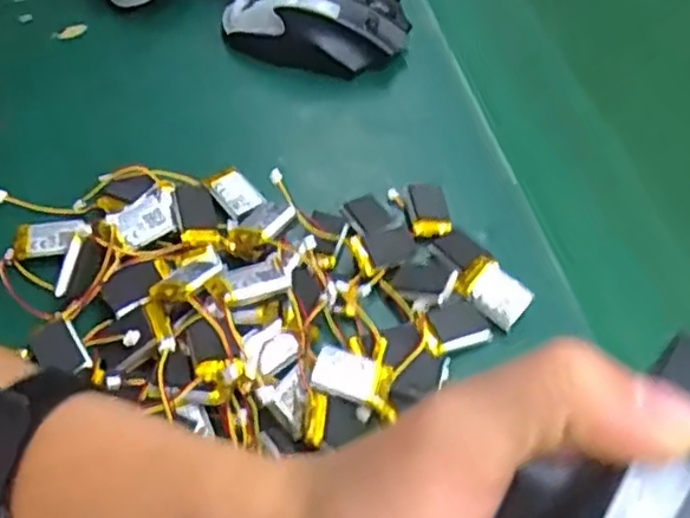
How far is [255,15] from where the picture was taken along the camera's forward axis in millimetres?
468

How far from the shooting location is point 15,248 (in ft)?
1.160

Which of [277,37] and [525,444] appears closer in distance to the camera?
[525,444]

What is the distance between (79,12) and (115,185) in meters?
0.170

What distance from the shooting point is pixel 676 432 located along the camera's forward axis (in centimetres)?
15.7

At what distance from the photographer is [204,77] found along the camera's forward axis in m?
0.456

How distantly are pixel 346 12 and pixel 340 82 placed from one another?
4.2 cm

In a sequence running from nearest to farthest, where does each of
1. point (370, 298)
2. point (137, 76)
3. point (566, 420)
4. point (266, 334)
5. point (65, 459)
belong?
point (566, 420)
point (65, 459)
point (266, 334)
point (370, 298)
point (137, 76)

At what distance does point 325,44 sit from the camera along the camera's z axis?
0.461 m

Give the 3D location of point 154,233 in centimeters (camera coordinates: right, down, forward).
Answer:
(-9.2, -1.2, 35.7)

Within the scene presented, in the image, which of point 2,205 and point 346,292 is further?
point 2,205

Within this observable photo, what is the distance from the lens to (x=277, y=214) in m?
0.358

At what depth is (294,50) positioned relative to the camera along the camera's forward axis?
46.1cm

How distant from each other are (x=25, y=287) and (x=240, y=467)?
204 mm

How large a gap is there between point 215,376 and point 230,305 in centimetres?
3.4

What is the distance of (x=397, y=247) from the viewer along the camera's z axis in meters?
0.367

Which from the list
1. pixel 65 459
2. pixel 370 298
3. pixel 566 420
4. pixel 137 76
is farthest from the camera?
pixel 137 76

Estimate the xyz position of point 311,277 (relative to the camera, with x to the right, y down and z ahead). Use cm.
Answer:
(-1.6, 0.9, 35.6)

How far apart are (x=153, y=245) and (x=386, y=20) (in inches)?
8.45

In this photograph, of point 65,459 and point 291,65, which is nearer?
point 65,459

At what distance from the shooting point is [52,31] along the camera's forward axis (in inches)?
18.50

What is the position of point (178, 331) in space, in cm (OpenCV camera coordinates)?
(-7.1, 3.1, 32.1)
